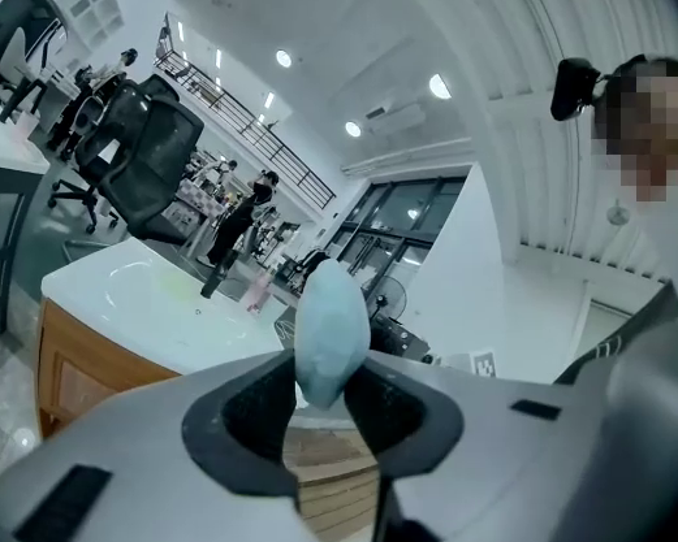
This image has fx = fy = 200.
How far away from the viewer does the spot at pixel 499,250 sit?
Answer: 2.50 m.
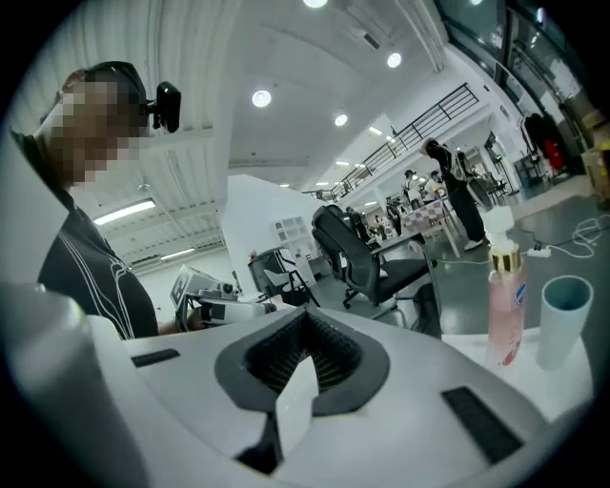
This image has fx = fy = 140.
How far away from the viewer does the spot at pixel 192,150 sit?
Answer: 1.56 m.
